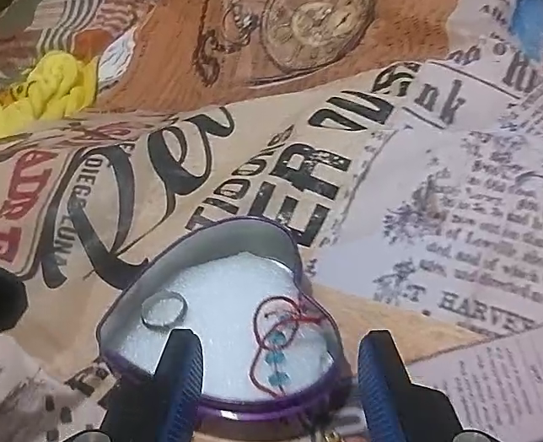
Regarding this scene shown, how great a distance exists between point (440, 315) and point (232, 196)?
5.28 inches

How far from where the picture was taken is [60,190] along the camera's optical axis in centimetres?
33.2

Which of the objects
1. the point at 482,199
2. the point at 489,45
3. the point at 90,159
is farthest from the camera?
the point at 489,45

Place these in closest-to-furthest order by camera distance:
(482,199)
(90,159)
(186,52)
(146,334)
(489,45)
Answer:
(146,334) < (482,199) < (90,159) < (489,45) < (186,52)

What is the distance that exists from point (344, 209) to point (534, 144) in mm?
129

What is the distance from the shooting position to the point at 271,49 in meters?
0.544

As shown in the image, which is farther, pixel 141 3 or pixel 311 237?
pixel 141 3

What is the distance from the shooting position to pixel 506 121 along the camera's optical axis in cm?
35.4

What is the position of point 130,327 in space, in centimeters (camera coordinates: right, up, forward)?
(-6.2, -4.7, 22.1)

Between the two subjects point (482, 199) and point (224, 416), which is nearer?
point (224, 416)

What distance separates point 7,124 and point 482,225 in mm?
521

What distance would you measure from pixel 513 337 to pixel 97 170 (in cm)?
27.5

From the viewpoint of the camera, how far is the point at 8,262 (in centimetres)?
31.4

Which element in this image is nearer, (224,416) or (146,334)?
(224,416)

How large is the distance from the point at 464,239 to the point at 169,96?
0.414 meters

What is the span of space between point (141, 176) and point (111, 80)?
372mm

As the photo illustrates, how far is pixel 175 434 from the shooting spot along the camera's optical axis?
89 millimetres

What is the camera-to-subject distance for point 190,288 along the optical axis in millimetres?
241

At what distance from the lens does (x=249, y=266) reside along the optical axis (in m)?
0.249

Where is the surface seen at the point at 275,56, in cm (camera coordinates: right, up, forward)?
(0.4, 17.6, 54.1)

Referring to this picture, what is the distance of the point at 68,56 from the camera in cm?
64.3

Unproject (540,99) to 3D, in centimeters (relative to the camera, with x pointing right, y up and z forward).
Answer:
(20.9, 9.5, 35.9)

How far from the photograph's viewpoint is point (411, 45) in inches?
17.47
